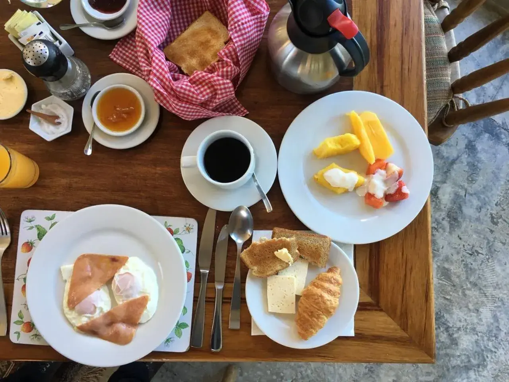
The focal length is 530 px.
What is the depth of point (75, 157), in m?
0.89
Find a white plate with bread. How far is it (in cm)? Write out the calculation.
Location: (300, 288)
Edge pixels: (264, 238), (334, 338)
Size in pixels = √((334 − 264)² + (338 − 238)²) = 122 px
Actual size ≈ 19.4 cm
Depth = focal length × actual size / size in pixels = 530 × 19.4 / 122 = 84.3 cm
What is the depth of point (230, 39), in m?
0.86
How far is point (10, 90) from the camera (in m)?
0.88
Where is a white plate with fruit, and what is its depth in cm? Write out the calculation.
Location: (365, 164)
Edge pixels: (284, 140), (427, 193)
Size in pixels = √((427 − 284)² + (193 − 140)²) = 153 px
Actual size ≈ 25.4 cm
Depth = focal length × actual size / size in pixels = 530 × 25.4 / 153 = 88.0 cm
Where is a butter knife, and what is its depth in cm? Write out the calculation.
Location: (203, 275)
Edge pixels: (196, 347), (211, 208)
Size in pixels = √((211 − 196)² + (347 − 208)²) = 140 px
Actual size ≈ 22.7 cm
Depth = focal length × actual size / size in pixels = 530 × 22.7 / 140 = 85.9 cm
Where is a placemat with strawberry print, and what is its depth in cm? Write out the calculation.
Location: (38, 232)
Edge pixels: (15, 274), (194, 277)
Size in pixels = √((194 − 15)² + (277 − 274)²) = 179 px
Actual size ≈ 29.3 cm
Depth = focal length × actual size / size in pixels = 530 × 29.3 / 179 = 86.8 cm
